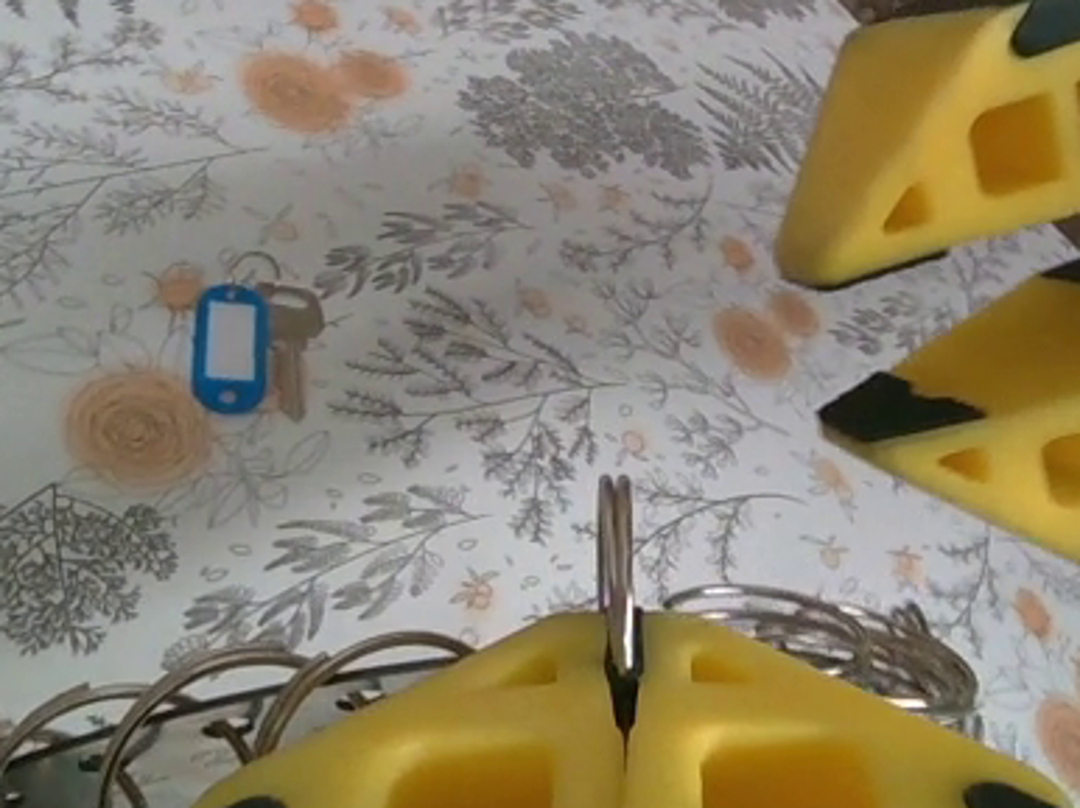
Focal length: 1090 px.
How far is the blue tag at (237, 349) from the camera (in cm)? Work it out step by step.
Actual size ≈ 2.3 cm
Opposite edges: (193, 347), (268, 351)
Apparent size = √((268 − 193)² + (351 − 347)²) = 75 px
Distance = focal length × actual size / apparent size = 1090 × 2.3 / 75 = 33.4 cm
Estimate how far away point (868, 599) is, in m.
0.41
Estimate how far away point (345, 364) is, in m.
0.36
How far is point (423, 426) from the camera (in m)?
0.36
